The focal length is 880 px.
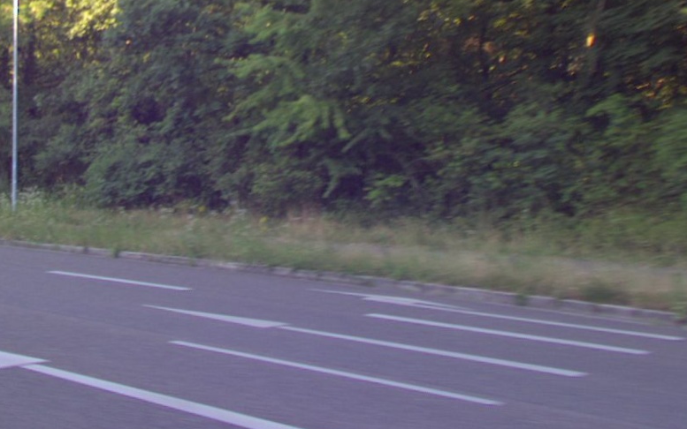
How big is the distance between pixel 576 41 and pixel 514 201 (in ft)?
19.2

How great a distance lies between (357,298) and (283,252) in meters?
3.83

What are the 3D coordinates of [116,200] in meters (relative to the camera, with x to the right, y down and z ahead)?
(-6.74, -0.35, 25.69)

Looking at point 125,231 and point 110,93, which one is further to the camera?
point 110,93

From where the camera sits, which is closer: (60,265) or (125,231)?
(60,265)

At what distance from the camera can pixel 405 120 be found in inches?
799

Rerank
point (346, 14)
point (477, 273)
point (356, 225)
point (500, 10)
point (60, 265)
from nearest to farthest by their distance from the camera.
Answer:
point (477, 273), point (60, 265), point (346, 14), point (356, 225), point (500, 10)

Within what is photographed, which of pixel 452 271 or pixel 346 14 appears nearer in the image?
pixel 452 271

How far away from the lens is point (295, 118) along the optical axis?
21.2 metres

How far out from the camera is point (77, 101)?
29.9m

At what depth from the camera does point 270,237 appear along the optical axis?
1793 centimetres

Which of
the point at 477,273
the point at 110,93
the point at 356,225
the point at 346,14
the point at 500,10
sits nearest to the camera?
the point at 477,273

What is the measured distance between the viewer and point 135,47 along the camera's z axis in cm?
2337

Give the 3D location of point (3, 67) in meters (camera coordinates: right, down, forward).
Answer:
(-13.46, -5.67, 33.15)

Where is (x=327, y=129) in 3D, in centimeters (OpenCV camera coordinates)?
(-38, -182, 1965)

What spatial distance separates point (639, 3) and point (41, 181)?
752 inches

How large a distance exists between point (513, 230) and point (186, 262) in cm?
713

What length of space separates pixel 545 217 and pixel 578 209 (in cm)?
74

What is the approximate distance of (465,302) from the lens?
13641 mm

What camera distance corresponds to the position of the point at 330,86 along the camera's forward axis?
20148 mm

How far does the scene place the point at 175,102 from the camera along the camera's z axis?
26.8 m

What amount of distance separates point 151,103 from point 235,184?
566cm

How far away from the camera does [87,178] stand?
2985 centimetres
